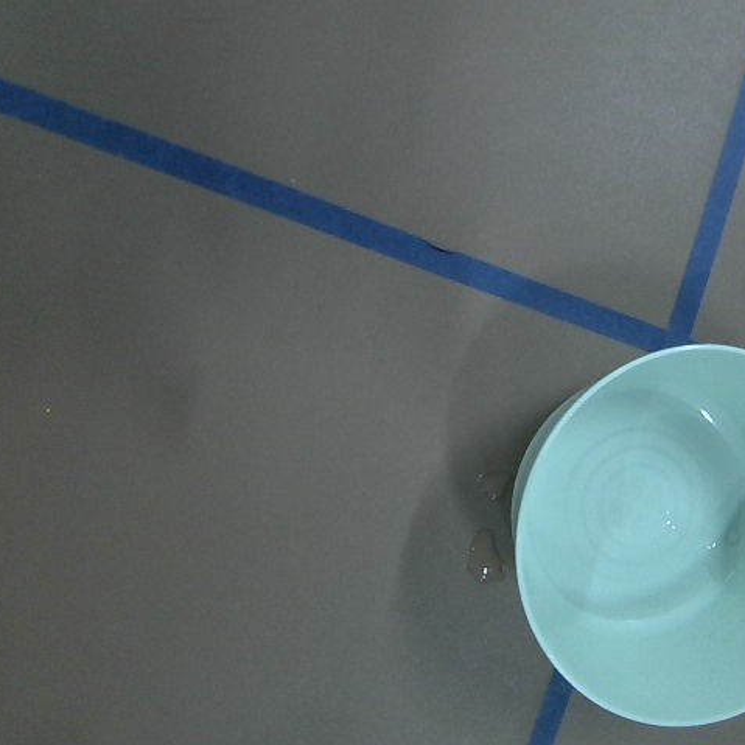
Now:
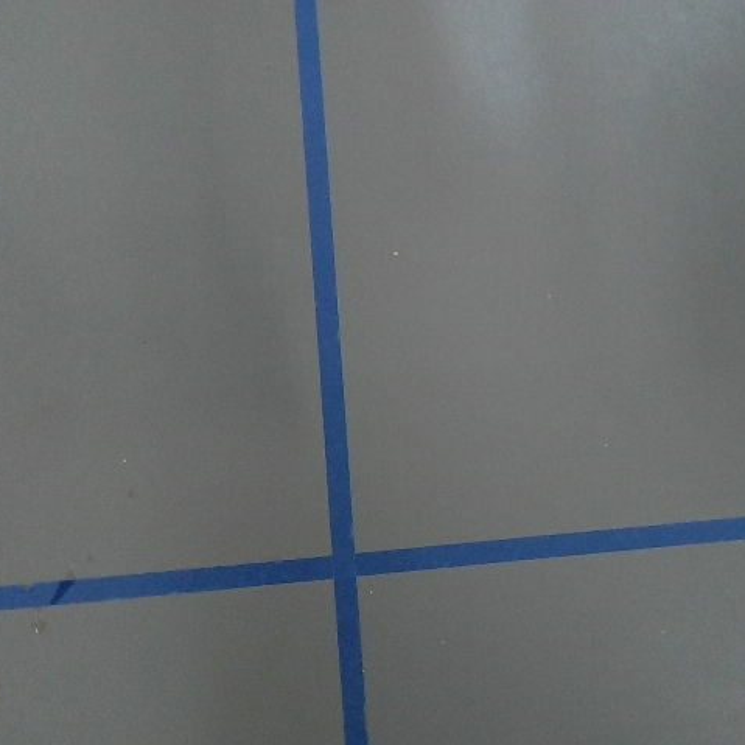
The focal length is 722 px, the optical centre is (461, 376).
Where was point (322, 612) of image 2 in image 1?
out of view
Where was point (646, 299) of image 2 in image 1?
out of view
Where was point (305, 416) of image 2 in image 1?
out of view
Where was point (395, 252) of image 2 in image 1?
out of view
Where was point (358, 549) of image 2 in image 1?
out of view
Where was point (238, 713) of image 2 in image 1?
out of view
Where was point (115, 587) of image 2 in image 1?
out of view
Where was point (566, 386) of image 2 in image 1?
out of view
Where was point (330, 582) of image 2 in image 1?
out of view
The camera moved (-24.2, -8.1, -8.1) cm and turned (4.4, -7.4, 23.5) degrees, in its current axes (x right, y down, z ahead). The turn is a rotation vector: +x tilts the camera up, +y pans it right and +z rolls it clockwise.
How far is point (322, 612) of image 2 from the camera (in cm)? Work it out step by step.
Match in image 1: out of view, so can't triangulate
Depth by eye ≈ 31.2 cm
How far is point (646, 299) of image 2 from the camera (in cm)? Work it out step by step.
Match in image 1: out of view, so can't triangulate
Depth by eye ≈ 33.1 cm
